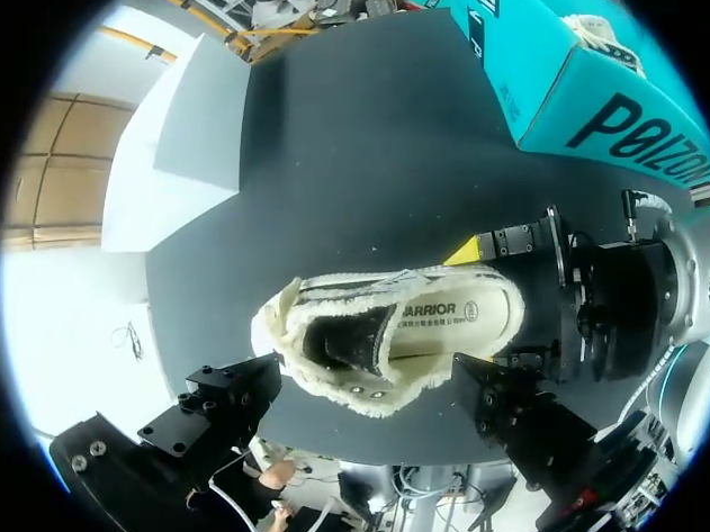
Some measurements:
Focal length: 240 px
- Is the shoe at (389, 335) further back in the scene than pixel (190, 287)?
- no
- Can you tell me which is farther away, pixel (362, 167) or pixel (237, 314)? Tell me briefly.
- Probably pixel (237, 314).
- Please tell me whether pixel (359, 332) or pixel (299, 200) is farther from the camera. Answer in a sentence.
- Pixel (299, 200) is deeper.
